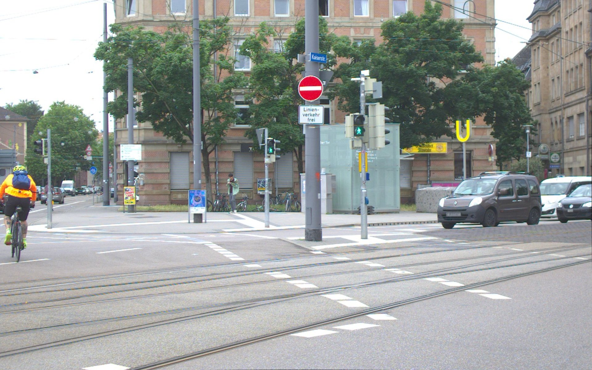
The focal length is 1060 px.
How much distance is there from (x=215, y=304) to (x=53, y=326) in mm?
2364

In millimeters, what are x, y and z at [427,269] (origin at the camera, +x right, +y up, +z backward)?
(2167, -1425, -17155)

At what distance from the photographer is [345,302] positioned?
12391 mm

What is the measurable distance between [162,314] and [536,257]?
1038cm

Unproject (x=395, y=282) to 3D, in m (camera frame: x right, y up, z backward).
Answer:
(1.45, -1.44, -15.10)

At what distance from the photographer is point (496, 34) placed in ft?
227

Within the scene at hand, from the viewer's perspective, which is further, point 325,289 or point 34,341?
point 325,289

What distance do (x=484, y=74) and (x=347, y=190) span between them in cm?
1548

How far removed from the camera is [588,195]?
38.6m

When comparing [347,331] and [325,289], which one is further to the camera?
[325,289]

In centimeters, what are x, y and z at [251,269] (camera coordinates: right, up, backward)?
(-71, -145, -1758)

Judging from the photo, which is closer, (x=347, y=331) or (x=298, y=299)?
(x=347, y=331)

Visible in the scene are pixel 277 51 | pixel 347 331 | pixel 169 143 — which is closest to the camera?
pixel 347 331

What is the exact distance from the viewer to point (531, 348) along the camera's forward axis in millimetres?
9217

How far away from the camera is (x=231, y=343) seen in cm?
925

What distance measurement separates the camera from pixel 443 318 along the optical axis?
11038 millimetres

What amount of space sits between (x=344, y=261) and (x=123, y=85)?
39276mm

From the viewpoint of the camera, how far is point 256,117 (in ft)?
202

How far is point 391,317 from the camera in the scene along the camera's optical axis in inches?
438

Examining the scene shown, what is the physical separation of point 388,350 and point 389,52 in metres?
51.2

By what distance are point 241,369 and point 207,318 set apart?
3256 mm

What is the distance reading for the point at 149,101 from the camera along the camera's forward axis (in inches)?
2353

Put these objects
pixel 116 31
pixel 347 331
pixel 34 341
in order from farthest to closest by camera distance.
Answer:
pixel 116 31, pixel 347 331, pixel 34 341
